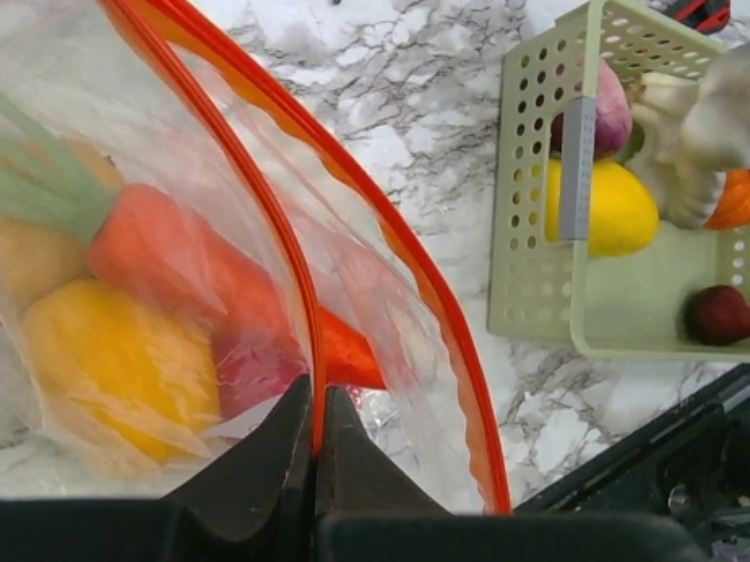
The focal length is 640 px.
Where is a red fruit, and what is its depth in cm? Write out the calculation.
Pixel: (718, 314)
Edges: (717, 286), (735, 342)
Apparent size = √((735 - 717)² + (342 - 286)²) = 59 px
Real size ≈ 4.7 cm
Depth = focal length · real size / apparent size = 640 · 4.7 / 59 = 51.0 cm
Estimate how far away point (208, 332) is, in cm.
23.6
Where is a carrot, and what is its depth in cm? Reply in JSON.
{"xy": [155, 249], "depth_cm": 22.5}
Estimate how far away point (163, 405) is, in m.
0.239
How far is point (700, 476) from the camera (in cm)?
54.6
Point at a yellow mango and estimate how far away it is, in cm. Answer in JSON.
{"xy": [125, 374], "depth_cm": 23.8}
